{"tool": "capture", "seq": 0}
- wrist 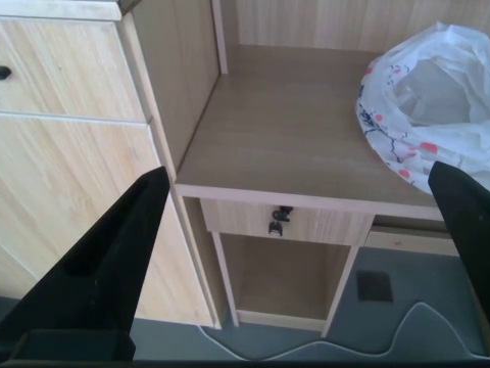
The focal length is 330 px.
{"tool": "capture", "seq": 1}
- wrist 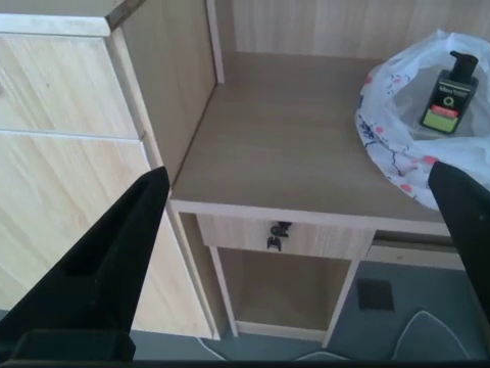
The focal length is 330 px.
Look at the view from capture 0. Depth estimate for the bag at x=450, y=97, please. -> 0.596 meters, roughly.
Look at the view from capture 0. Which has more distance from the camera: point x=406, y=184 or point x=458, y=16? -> point x=458, y=16
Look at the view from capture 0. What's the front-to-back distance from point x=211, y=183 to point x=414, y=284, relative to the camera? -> 0.536 meters.
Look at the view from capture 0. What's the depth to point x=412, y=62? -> Depth: 0.555 meters.
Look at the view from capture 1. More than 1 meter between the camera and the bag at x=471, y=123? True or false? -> False
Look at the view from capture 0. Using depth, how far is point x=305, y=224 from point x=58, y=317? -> Roughly 0.497 meters.
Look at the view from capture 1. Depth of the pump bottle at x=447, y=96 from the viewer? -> Maybe 0.518 meters.
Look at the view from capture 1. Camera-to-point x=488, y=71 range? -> The depth is 0.528 meters.
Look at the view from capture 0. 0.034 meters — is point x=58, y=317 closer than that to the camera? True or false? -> False
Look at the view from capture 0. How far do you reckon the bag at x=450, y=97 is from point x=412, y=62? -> 0.115 meters
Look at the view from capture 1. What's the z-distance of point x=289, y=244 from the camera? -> Roughly 0.547 meters.
